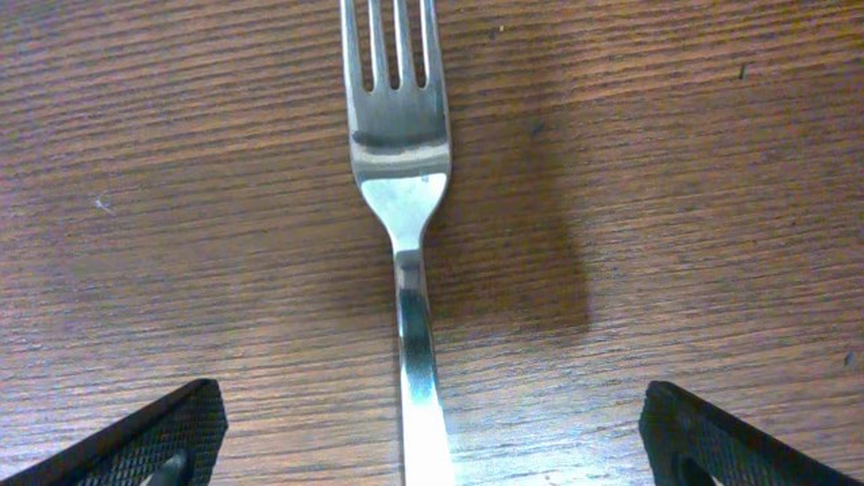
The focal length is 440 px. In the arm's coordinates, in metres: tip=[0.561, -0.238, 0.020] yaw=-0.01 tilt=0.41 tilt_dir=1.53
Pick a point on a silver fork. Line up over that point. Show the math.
Silver fork: at (401, 203)
Where the gripper would land: (427, 371)
Offset right in the image ≈ -0.006 m
Offset up in the image ≈ 0.044 m
Image right, in the arm's axes = (cos(yaw), sin(yaw)) = (cos(-0.01), sin(-0.01)) = (1.000, -0.010)
Image up, in the arm's axes = (-sin(yaw), cos(yaw)) = (0.010, 1.000)
Move = offset right · image right + offset up · image up = -0.006 · (1.000, -0.010) + 0.044 · (0.010, 1.000) = (-0.006, 0.044) m
New position = tip + move = (0.561, -0.238) + (-0.006, 0.044) = (0.555, -0.194) m
Distance to move = √((-0.006)² + 0.044²) = 0.044 m
Lined up already (within 0.02 m)? 0.044 ≥ 0.02, so no
